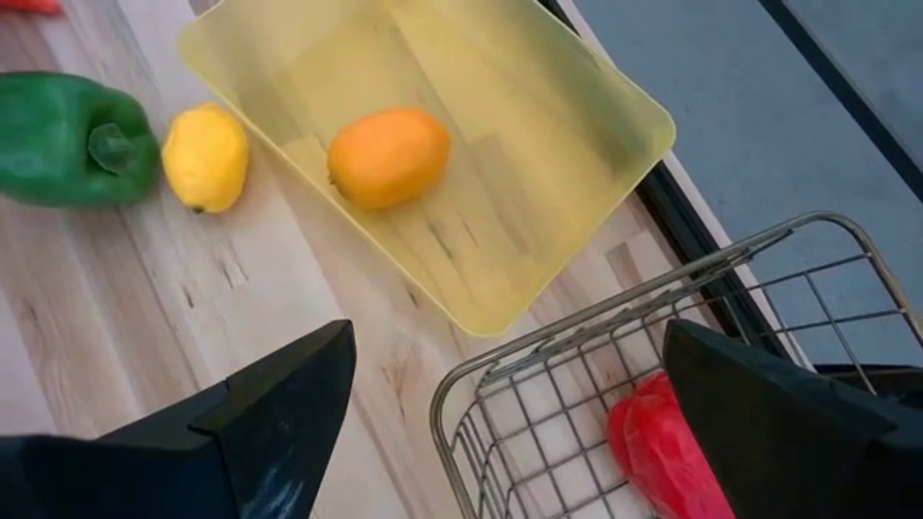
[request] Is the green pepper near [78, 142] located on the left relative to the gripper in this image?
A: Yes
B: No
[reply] A: Yes
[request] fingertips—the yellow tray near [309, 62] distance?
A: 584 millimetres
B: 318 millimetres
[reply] B: 318 millimetres
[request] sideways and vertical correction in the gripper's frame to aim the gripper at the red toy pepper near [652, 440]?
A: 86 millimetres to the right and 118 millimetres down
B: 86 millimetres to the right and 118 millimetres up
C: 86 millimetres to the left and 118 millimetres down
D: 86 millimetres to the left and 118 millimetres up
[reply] A: 86 millimetres to the right and 118 millimetres down
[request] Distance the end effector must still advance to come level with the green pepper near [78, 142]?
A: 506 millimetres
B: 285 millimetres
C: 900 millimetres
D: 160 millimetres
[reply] D: 160 millimetres
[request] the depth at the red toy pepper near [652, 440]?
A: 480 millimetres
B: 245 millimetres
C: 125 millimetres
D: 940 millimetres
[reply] B: 245 millimetres
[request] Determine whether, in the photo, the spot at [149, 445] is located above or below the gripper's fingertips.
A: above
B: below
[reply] B: below
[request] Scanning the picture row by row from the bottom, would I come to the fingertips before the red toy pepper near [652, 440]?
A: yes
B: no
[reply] B: no
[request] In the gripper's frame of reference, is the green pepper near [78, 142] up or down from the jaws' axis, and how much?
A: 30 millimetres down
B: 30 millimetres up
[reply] B: 30 millimetres up
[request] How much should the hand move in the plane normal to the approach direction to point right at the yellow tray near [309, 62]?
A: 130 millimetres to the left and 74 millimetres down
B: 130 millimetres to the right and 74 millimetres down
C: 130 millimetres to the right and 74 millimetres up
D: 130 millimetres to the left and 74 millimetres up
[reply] D: 130 millimetres to the left and 74 millimetres up
